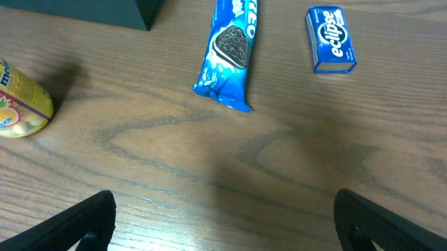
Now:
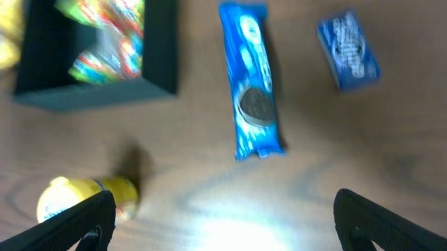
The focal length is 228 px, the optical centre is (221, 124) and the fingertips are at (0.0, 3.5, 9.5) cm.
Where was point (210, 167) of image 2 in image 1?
[156, 106]
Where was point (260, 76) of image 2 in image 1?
[246, 19]
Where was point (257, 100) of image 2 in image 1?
[236, 37]
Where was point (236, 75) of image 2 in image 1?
[220, 19]
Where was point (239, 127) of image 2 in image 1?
[208, 60]
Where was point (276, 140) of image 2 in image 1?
[243, 89]
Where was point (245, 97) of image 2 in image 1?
[224, 32]
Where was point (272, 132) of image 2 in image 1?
[240, 76]
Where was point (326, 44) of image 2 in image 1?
[314, 21]
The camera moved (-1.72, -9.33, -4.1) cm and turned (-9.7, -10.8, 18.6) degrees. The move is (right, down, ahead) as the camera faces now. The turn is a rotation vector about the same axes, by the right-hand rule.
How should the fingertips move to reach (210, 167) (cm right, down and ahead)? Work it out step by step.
Match in image 1: (156, 106)
Lens distortion: small
With the camera's turn undone = (156, 106) rotated by (9.7, 10.8, -18.6) degrees = (191, 83)
Disparity in y = 83 - 167 = -84 px
Pixels from centre = 83 - 124 = -41 px
Depth = (focal length · move down - pixels from centre · move ahead) / disparity = (228 · (-9.33) - (-41) · (-4.1)) / (-84) = (-2127.24 - 168.1) / (-84) = -2295.34 / (-84) = 27.3 cm
Right of the camera = (x - centre x) · depth / focal length = (210 - 221) · 27.3 / 228 = -1.3 cm
Down from the camera = (y - centre y) · depth / focal length = (167 - 124) · 27.3 / 228 = 5.1 cm
Offset = (right, down, depth) - fingertips = (-1.3, 5.1, 27.3) - (0.0, 3.5, 9.5) = (-1.3, 1.6, 17.8) cm
Would closing now pinch that exact spot? no
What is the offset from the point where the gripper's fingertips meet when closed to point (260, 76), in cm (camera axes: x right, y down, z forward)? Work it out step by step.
Match in image 1: (246, 19)
Lens distortion: small
With the camera's turn undone = (246, 19) rotated by (9.7, 10.8, -18.6) degrees = (248, -46)
Disparity in y = -46 - 76 = -122 px
Pixels from centre = -46 - 124 = -170 px
Depth = (focal length · move down - pixels from centre · move ahead) / disparity = (228 · (-9.33) - (-170) · (-4.1)) / (-122) = (-2127.24 - 697) / (-122) = -2824.24 / (-122) = 23.1 cm
Right of the camera = (x - centre x) · depth / focal length = (260 - 221) · 23.1 / 228 = 4.0 cm
Down from the camera = (y - centre y) · depth / focal length = (76 - 124) · 23.1 / 228 = -4.9 cm
Offset = (right, down, depth) - fingertips = (4.0, -4.9, 23.1) - (0.0, 3.5, 9.5) = (4.0, -8.4, 13.6) cm
Would closing now pinch that exact spot? no
